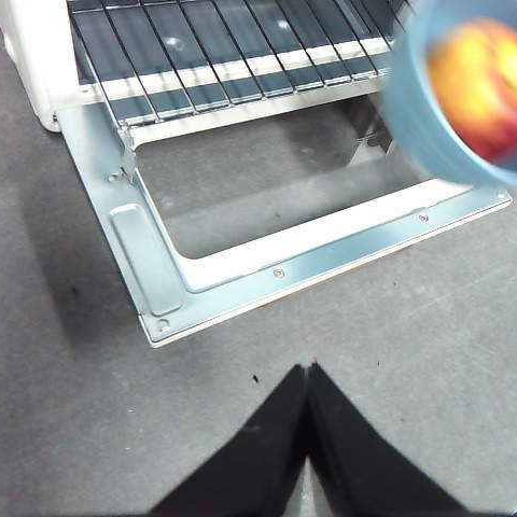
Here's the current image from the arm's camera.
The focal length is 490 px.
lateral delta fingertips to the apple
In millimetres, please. 91 mm right
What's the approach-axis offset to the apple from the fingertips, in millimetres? roughly 156 mm
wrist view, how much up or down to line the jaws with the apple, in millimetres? 67 mm up
